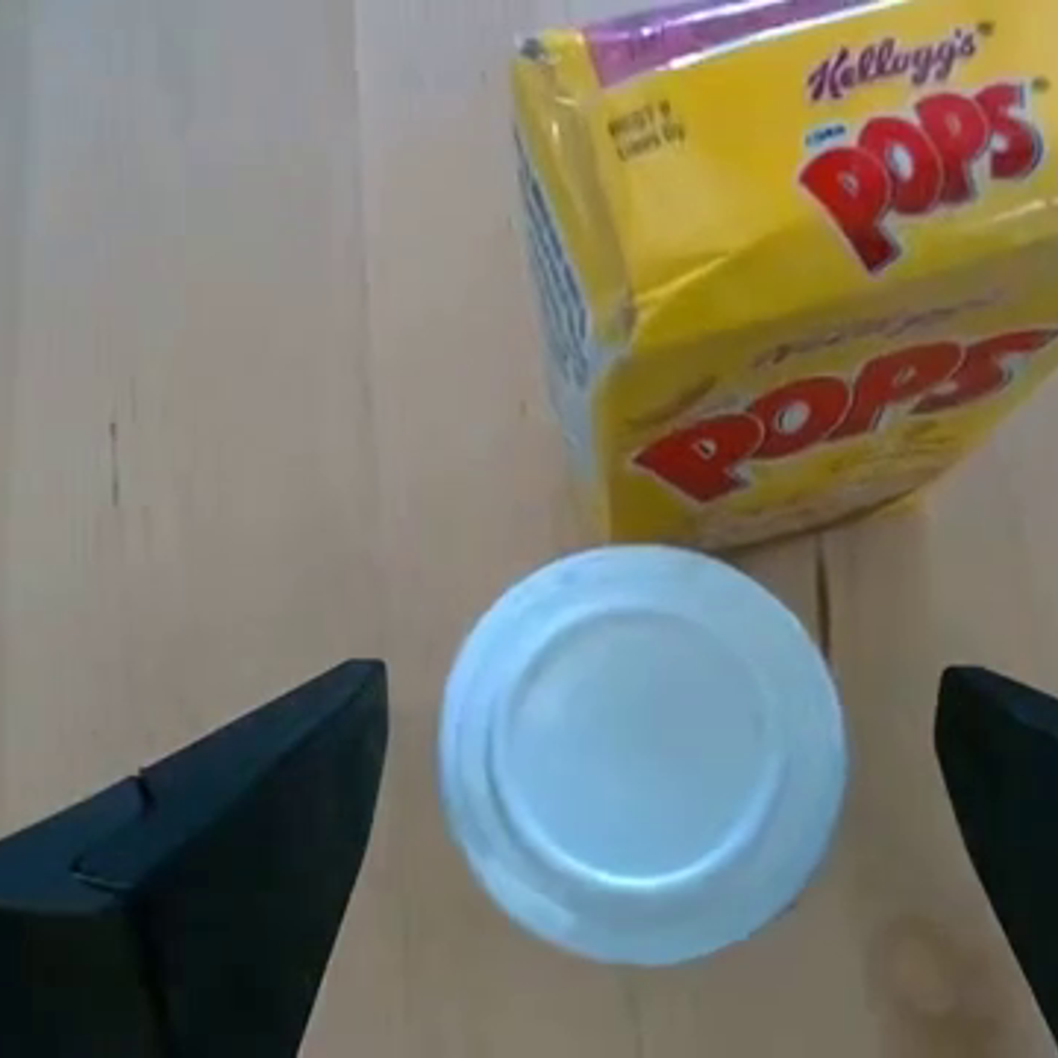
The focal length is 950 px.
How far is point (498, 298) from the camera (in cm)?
23.6
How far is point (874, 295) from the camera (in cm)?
9.9
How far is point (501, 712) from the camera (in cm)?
10.4
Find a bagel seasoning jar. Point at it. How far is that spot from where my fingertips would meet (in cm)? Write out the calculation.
Where the fingertips would meet: pixel (657, 705), depth ≈ 11.0 cm
Bagel seasoning jar: pixel (645, 747), depth ≈ 10.1 cm
Forward = object depth − fingertip depth = 10.1 − 11.0 = -0.9 cm
Right of the fingertips ≈ -0.2 cm
Down from the fingertips ≈ 0.3 cm
Total distance = √(forward² + right² + down²) = √((-0.9)² + (-0.2)² + 0.3²) = 1.0 cm
